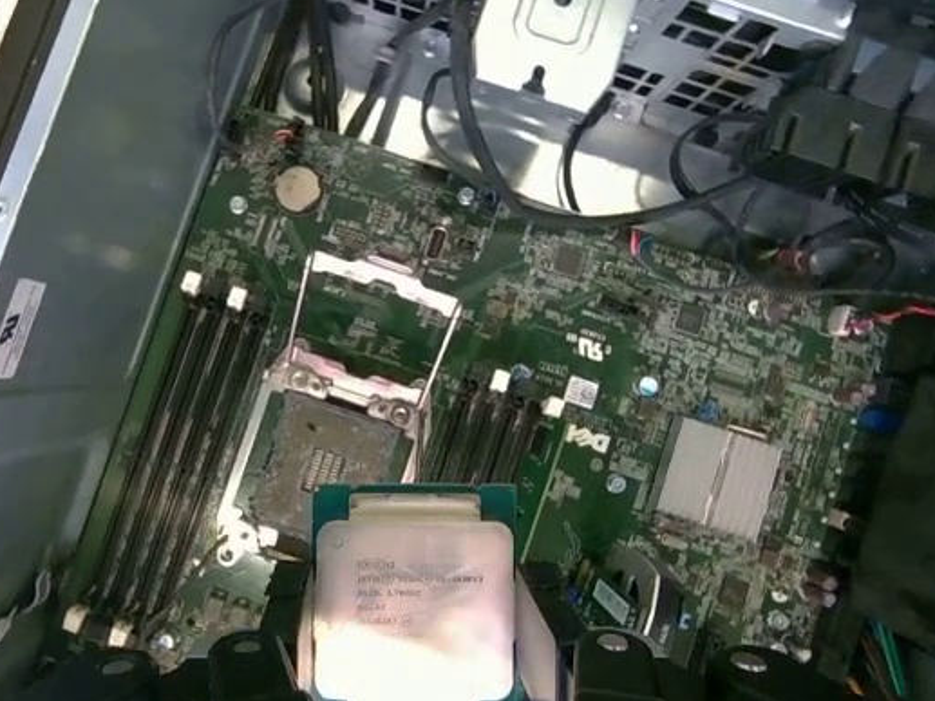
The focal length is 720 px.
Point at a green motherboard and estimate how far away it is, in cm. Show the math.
Pixel: (666, 421)
Endpoints: (147, 355), (806, 576)
Apparent span = √((806 - 147)² + (576 - 355)²) = 695 px
Actual span ≈ 29.9 cm
Depth = focal length · actual span / apparent span = 720 · 29.9 / 695 = 31.0 cm
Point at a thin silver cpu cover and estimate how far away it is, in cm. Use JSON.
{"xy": [413, 593], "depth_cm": 15.4}
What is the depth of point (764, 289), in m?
0.313
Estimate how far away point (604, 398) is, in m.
0.310
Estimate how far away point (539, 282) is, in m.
0.315
